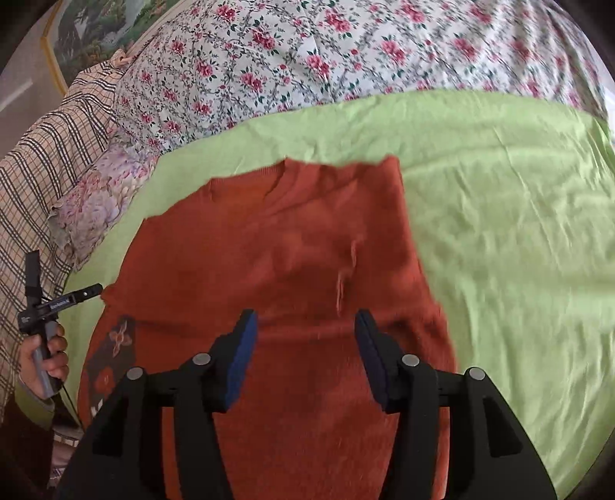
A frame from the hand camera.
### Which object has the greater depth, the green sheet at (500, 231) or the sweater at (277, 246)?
the sweater

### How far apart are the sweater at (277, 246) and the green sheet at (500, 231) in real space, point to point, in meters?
0.234 m

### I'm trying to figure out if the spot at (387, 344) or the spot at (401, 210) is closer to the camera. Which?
the spot at (387, 344)

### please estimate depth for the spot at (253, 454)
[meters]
0.122 m

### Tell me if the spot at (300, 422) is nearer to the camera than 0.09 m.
nope

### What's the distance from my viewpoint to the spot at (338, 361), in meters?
0.152 m

